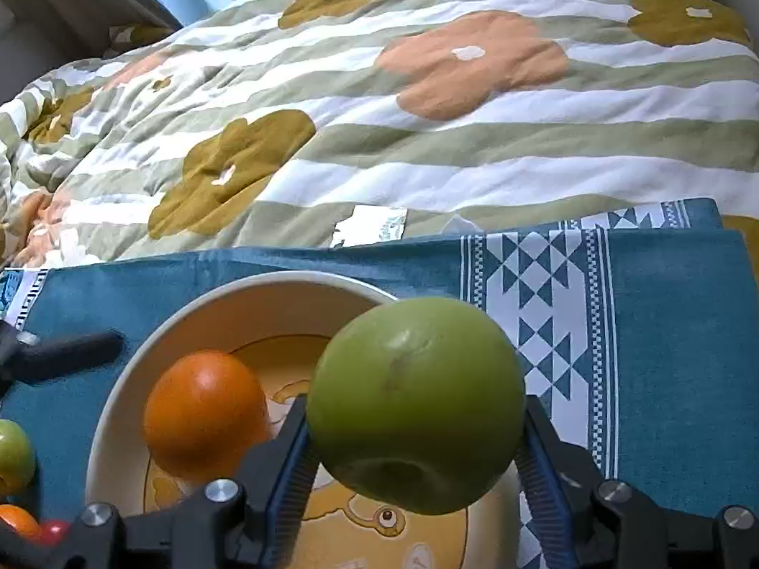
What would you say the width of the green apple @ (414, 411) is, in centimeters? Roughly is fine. The green apple @ (414, 411): about 5 centimeters.
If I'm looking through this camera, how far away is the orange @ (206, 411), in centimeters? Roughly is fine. It's roughly 15 centimeters from the lens.
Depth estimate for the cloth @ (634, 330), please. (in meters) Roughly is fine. The depth is 0.17 meters.
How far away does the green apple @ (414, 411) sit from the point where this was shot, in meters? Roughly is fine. It's 0.08 meters away.
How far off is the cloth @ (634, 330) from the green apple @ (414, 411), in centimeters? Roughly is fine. About 13 centimeters.
